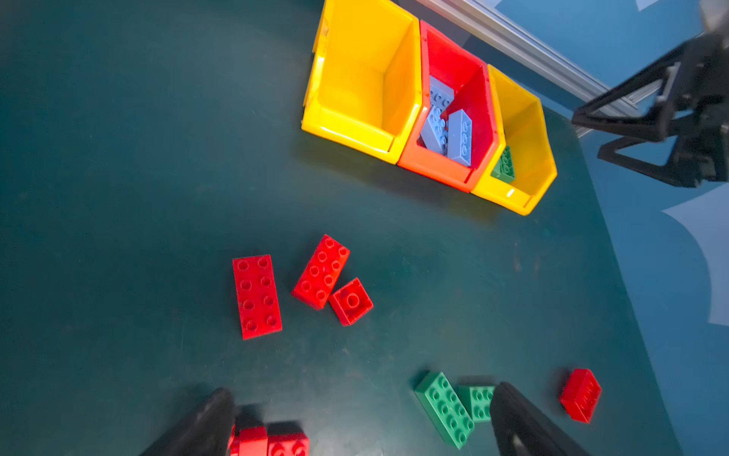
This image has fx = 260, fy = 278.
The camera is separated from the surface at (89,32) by 9.5 inches.
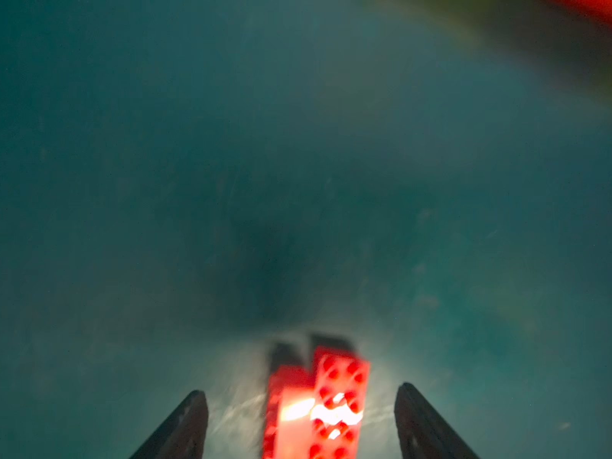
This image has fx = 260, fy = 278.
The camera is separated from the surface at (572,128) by 9.0 inches.
